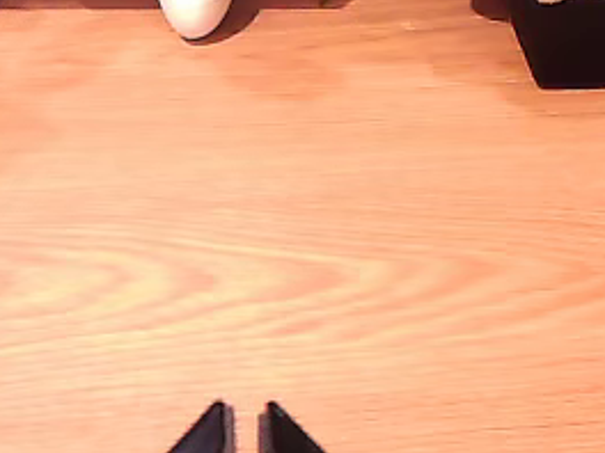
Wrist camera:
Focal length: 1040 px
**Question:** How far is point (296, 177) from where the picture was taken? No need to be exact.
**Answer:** 0.37 meters

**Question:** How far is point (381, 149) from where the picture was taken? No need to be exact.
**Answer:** 0.39 meters

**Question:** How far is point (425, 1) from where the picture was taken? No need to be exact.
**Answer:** 0.47 meters

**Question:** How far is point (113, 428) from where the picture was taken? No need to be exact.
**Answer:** 0.28 meters

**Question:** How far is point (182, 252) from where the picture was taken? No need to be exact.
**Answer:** 0.34 meters

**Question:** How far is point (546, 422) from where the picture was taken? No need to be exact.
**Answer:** 0.28 meters

